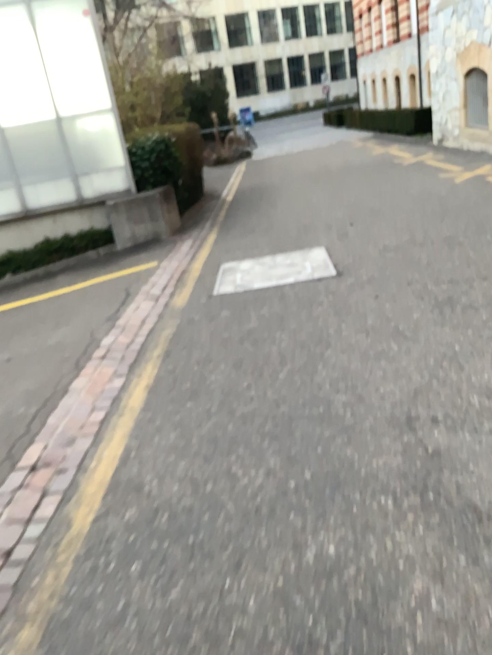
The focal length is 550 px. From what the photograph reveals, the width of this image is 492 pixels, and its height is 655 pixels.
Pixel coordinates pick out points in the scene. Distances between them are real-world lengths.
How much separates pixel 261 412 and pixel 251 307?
1643 millimetres

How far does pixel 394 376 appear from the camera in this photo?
2.89 m

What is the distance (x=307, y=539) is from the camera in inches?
75.3

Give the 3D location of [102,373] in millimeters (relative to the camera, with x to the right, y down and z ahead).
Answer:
(-934, 350, 3633)

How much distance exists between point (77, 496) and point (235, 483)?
2.32 feet

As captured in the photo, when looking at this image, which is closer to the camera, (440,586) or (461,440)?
(440,586)

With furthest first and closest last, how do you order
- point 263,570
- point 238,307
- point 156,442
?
point 238,307 > point 156,442 > point 263,570

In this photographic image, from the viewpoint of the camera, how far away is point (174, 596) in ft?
5.85

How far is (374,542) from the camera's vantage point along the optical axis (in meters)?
1.84

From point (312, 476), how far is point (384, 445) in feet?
1.14

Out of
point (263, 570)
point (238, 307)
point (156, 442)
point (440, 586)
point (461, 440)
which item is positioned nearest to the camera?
point (440, 586)

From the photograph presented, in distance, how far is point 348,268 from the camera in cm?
478

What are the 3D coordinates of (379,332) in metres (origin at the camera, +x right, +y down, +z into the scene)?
(0.84, 0.08, 3.46)

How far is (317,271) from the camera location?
486 centimetres

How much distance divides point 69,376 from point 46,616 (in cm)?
203

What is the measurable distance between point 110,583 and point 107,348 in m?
2.35

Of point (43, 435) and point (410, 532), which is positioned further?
point (43, 435)

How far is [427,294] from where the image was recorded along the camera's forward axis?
393cm

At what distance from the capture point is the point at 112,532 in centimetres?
214

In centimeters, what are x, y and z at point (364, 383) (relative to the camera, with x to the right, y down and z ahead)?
(62, 33, 288)

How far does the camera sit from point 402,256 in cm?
486

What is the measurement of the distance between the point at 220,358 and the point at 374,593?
207cm
